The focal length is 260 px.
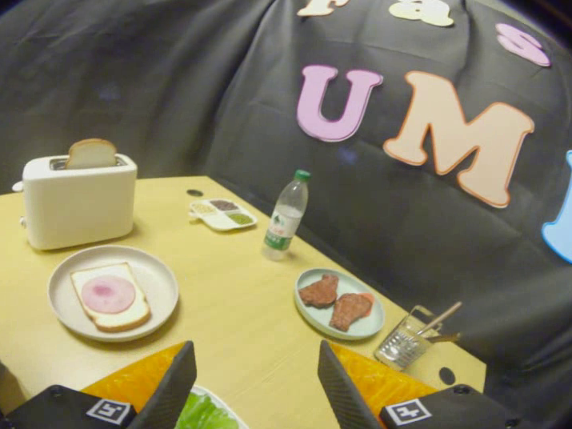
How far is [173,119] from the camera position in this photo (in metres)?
0.86

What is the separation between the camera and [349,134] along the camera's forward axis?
694 millimetres

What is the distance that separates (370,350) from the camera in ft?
1.30

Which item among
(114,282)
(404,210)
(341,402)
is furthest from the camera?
(404,210)

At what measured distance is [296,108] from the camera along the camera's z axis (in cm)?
79.1

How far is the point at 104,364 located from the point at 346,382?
11.87 inches

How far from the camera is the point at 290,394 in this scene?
10.46 inches

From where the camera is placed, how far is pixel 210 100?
92.4cm

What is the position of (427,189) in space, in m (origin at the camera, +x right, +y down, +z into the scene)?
(0.346, -0.080, 0.576)

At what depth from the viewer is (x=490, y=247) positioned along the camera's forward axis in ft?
1.57

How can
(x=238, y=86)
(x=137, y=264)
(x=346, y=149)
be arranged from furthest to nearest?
(x=238, y=86) → (x=346, y=149) → (x=137, y=264)

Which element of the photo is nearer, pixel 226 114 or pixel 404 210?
pixel 404 210

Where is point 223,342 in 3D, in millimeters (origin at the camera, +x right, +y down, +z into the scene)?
(-87, 205, 321)

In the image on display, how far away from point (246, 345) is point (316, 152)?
63.3 cm

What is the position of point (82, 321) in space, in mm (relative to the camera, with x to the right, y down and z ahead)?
(-270, 154, 242)

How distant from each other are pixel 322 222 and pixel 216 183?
1.429 feet

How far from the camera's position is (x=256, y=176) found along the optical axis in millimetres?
921

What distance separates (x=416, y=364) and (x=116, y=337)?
1.671 ft

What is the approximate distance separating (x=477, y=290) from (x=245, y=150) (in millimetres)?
896

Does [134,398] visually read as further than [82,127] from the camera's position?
No

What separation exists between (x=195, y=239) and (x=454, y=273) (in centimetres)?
62.7

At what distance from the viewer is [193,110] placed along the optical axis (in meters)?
0.90

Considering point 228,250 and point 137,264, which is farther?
point 228,250
